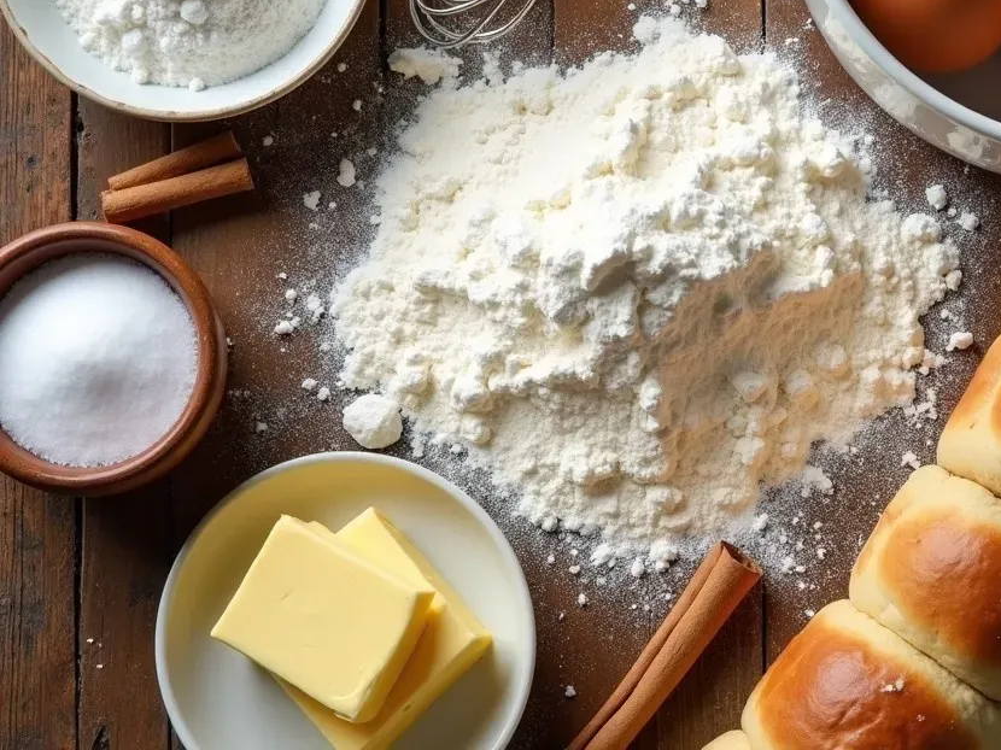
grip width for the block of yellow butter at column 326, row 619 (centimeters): 5.3
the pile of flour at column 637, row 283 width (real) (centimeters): 19.0
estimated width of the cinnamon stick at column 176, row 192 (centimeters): 0.9
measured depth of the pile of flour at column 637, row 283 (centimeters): 52.8
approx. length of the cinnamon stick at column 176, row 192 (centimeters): 4.7
